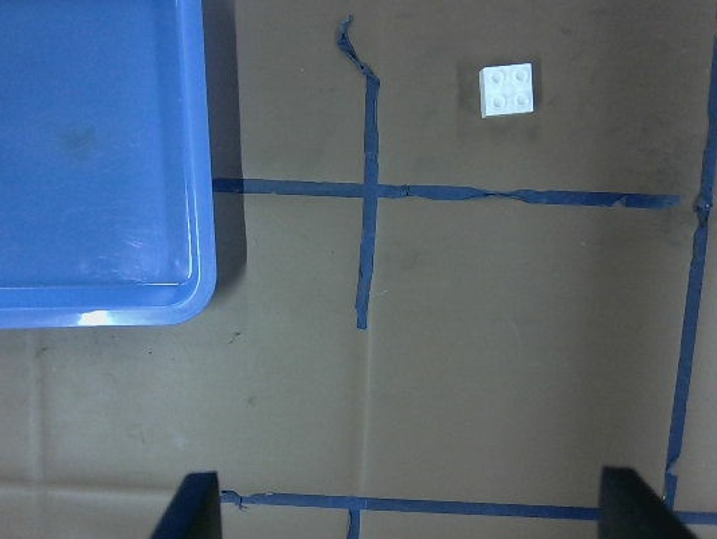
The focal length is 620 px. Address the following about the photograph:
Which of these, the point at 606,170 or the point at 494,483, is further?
the point at 494,483

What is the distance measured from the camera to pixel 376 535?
0.483m

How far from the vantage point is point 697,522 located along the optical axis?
0.474 m

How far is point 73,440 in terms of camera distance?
1.572 feet

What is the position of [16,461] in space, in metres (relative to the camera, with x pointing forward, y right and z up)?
(0.484, -0.264, -0.148)

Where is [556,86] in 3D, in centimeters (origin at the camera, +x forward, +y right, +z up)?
(42.4, 13.7, 12.6)

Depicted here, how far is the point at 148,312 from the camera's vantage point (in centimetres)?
42.8

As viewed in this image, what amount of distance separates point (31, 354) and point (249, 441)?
0.176m

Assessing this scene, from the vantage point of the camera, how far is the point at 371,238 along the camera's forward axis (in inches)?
17.55

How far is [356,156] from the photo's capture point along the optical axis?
1.433ft

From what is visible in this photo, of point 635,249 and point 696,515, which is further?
point 696,515

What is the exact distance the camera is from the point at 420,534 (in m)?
0.482

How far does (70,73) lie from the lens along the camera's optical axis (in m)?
0.434

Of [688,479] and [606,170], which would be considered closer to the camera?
[606,170]

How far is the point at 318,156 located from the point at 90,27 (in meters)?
0.181

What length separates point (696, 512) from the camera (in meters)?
0.473

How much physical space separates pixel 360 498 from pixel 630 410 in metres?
0.213

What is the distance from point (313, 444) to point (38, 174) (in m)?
0.282

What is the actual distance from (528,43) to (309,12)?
152mm

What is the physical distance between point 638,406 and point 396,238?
0.219 metres

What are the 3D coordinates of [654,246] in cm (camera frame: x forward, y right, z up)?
(44.0, 21.1, 1.6)
